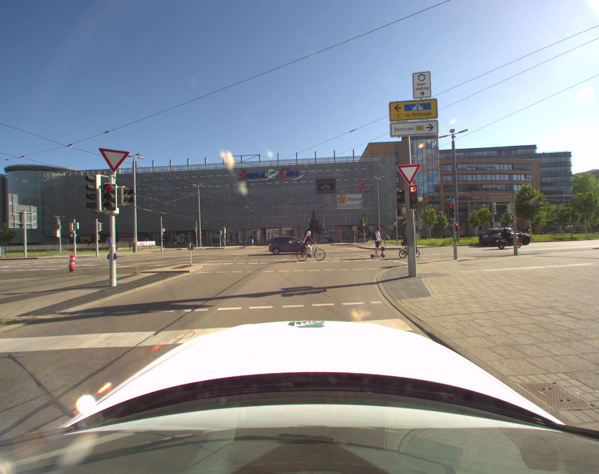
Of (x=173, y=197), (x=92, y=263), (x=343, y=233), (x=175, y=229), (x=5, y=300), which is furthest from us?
(x=173, y=197)

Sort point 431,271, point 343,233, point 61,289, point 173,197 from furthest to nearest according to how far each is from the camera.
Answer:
point 173,197 → point 343,233 → point 431,271 → point 61,289

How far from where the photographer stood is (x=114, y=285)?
23.5ft

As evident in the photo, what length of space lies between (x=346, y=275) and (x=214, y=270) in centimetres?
606

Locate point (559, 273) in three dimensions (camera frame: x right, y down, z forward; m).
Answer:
(7.91, 1.17, 6.94)

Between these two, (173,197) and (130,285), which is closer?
(130,285)

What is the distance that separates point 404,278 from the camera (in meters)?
7.70

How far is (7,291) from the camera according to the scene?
6.68 meters

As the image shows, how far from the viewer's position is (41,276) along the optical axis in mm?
9588

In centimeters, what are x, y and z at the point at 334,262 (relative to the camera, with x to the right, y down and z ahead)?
(176, 150, 1266)

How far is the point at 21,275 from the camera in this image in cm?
1031

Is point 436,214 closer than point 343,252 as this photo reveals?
No

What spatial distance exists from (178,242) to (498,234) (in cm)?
6868

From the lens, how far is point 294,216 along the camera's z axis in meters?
62.9

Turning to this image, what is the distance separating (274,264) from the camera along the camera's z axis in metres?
12.3

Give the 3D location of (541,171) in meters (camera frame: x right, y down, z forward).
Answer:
(74.61, -19.88, 70.36)

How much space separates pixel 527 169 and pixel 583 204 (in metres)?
53.4

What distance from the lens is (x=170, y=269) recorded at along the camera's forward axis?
10.3 m

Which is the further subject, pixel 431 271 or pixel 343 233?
pixel 343 233

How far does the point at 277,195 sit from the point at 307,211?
373 inches

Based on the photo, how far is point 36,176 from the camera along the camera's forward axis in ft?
220

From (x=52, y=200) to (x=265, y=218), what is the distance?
212 ft

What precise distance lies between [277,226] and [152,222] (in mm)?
37107
